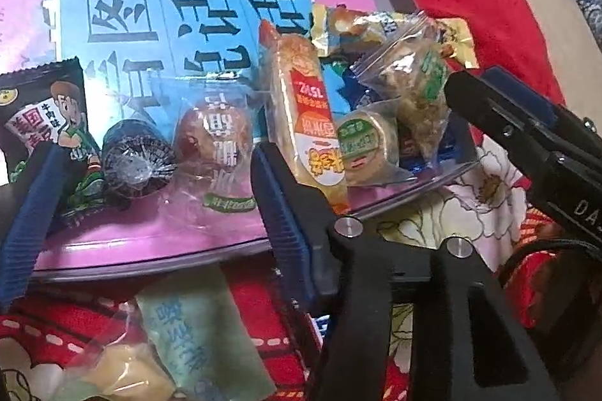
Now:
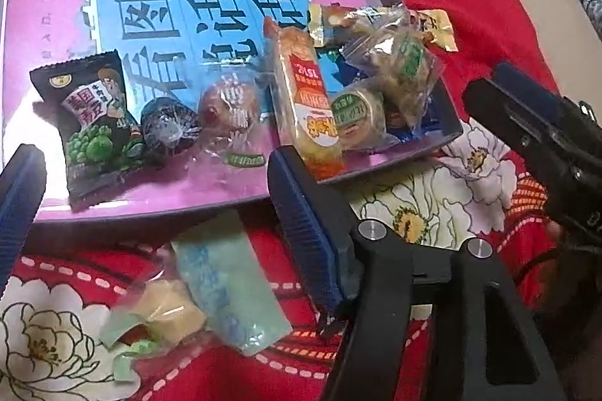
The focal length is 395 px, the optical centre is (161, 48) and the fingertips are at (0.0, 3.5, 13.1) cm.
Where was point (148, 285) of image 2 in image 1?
[107, 349]
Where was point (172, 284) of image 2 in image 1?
[136, 349]
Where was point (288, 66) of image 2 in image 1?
[289, 85]
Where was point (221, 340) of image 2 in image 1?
out of view
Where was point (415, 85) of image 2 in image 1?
[436, 110]
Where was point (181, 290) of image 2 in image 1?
[146, 357]
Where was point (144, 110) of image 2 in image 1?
[107, 136]
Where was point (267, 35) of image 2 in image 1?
[263, 42]
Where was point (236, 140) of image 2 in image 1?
[220, 180]
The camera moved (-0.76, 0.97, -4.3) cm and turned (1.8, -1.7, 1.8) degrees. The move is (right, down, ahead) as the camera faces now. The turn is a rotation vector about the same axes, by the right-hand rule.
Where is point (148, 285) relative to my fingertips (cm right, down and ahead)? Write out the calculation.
Same point in image 1: (107, 349)
Lens distortion: too large to triangulate
Depth ≈ 15.5 cm
Right of the camera ≈ -0.6 cm
Down from the camera ≈ 10.7 cm
Offset = (right, down, depth) - fingertips = (-0.6, 10.7, 15.5) - (0.0, 3.5, 13.1) = (-0.6, 7.2, 2.4) cm
Would the fingertips close on that exact spot? no
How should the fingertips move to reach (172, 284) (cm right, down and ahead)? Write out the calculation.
Same point in image 1: (136, 349)
Lens distortion: too large to triangulate
Depth ≈ 15.7 cm
Right of the camera ≈ 0.5 cm
Down from the camera ≈ 10.7 cm
Offset = (right, down, depth) - fingertips = (0.5, 10.7, 15.7) - (0.0, 3.5, 13.1) = (0.5, 7.2, 2.6) cm
Would the fingertips close on that exact spot? no
